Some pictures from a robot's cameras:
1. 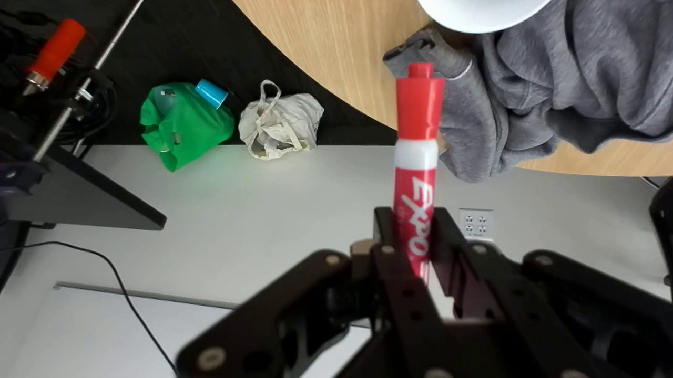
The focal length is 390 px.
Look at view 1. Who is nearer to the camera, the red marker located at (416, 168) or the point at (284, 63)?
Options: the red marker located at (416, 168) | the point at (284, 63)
the red marker located at (416, 168)
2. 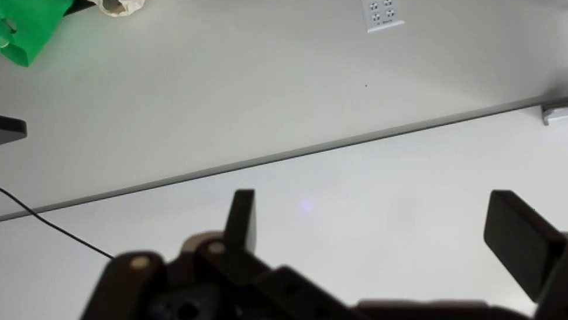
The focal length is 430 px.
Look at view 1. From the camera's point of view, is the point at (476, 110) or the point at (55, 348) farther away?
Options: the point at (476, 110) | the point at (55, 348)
the point at (55, 348)
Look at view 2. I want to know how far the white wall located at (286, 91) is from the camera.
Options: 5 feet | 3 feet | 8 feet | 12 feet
5 feet
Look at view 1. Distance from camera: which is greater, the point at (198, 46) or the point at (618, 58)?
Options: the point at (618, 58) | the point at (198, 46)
the point at (198, 46)
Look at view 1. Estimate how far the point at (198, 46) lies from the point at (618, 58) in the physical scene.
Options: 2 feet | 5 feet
5 feet
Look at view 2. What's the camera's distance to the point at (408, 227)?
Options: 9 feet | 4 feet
4 feet
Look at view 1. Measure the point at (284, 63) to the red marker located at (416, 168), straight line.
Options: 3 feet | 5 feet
5 feet
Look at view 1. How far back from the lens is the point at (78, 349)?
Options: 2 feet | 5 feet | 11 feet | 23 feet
5 feet
